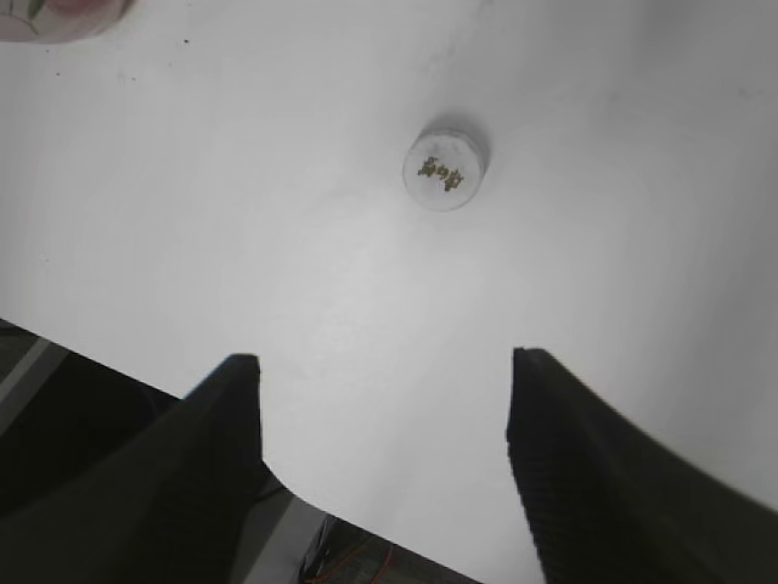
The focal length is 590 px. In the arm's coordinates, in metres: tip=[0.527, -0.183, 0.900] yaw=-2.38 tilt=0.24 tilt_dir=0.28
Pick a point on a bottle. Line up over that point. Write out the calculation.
Bottle: pixel (28, 21)
Going straight down, the gripper lands at: (444, 240)
Gap right in the picture ≈ -0.130 m
Gap up in the picture ≈ 0.077 m
Picture right, in the arm's axes = (cos(yaw), sin(yaw)) = (cos(-2.38), sin(-2.38)) = (-0.724, -0.690)
Picture up, in the arm's axes = (-sin(yaw), cos(yaw)) = (0.690, -0.724)
Move = gap right × picture right + gap up × picture up = -0.130 × (-0.724, -0.690) + 0.077 × (0.690, -0.724) = (0.147, 0.034) m
Target = tip + move = (0.527, -0.183) + (0.147, 0.034) = (0.674, -0.149) m
Distance to move = √(0.147² + 0.034²) = 0.151 m
Lined up before moving (within 0.02 m)? 0.151 ≥ 0.02, so no
